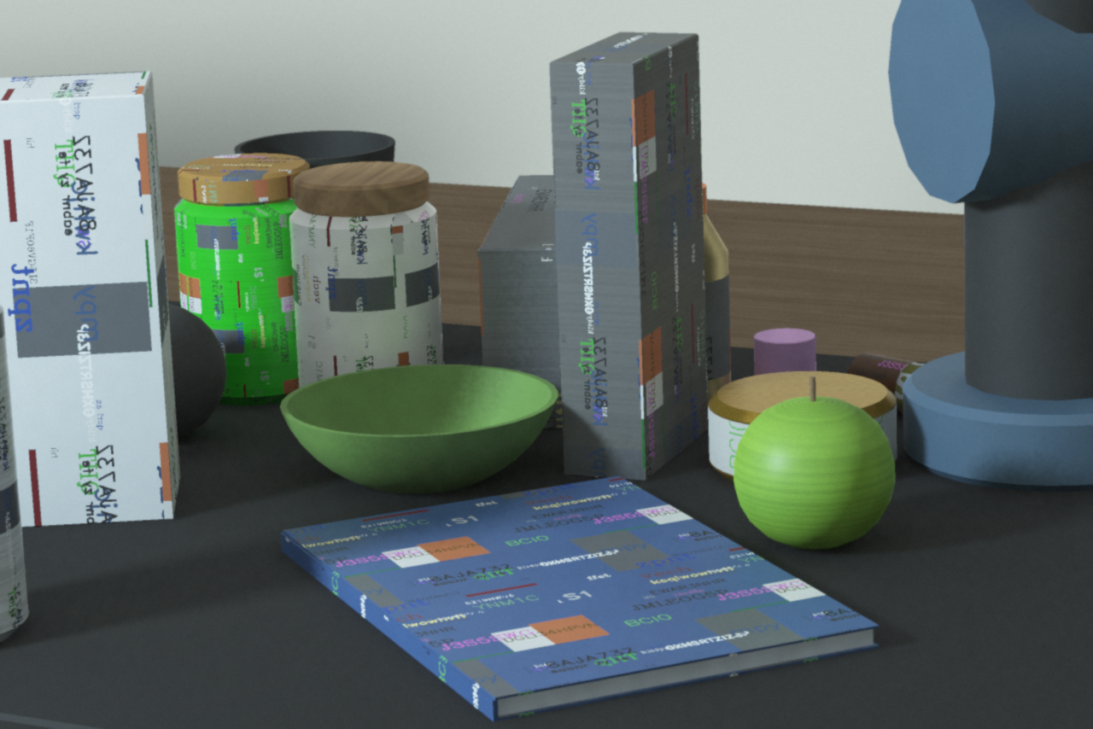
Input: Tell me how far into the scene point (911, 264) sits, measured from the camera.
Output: Its depth is about 18.8 ft.
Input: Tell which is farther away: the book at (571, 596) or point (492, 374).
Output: Point (492, 374) is further.
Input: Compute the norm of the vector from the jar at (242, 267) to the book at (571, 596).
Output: Straight line: 1.2 ft.
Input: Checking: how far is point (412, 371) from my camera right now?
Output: That's 4.9 ft.
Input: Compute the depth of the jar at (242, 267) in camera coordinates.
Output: Its depth is about 5.1 ft.
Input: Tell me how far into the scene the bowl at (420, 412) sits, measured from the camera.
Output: I'd estimate 4.9 ft.
